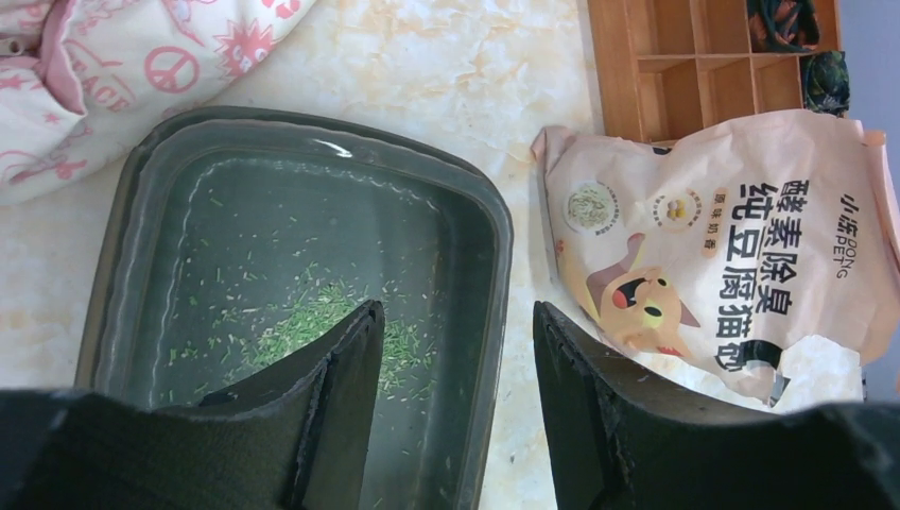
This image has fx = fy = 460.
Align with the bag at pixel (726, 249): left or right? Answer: right
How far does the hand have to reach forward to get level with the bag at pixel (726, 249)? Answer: 14 cm
